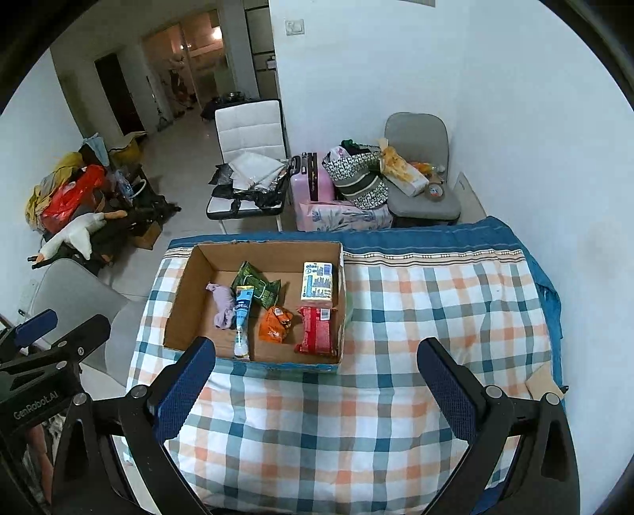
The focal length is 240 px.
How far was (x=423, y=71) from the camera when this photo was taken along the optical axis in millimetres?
854

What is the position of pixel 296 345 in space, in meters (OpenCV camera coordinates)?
(-0.036, 0.150, 0.463)

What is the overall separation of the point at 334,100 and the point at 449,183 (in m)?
0.823

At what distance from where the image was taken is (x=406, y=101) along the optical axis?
1024mm

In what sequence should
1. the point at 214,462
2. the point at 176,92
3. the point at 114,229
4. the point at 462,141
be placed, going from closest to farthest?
the point at 214,462, the point at 462,141, the point at 114,229, the point at 176,92

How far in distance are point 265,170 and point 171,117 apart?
419.9 cm

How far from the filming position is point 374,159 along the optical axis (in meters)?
1.180

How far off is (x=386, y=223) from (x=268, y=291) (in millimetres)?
950

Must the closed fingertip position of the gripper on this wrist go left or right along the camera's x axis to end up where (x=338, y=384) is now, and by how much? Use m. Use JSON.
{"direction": "right", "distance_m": 0.044}

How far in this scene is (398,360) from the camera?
45.6 centimetres

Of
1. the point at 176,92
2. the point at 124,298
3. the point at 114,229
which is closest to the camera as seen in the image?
the point at 124,298

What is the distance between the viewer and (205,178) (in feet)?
7.044

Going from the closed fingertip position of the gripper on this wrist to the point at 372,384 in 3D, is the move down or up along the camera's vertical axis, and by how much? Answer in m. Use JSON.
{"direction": "down", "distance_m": 0.190}

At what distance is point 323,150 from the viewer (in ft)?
4.455

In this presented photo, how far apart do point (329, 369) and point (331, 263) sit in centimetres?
24.6

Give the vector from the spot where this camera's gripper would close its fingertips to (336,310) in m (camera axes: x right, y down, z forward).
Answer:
(0.044, 0.053, 0.389)

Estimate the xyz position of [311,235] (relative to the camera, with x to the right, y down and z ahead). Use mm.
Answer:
(-10, -91, 659)

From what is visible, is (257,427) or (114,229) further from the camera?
(114,229)

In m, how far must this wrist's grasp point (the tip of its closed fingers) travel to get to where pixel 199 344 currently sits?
0.062

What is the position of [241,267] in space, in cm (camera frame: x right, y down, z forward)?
(-17.2, -0.4, 55.9)

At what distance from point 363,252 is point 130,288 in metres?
1.761

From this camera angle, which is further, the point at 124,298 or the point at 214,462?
the point at 124,298

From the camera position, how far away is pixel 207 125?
3.026m

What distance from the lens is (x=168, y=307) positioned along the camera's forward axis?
1.771ft

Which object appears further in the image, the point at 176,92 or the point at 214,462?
the point at 176,92

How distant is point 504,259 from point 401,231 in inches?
12.66

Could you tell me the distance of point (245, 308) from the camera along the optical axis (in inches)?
19.54
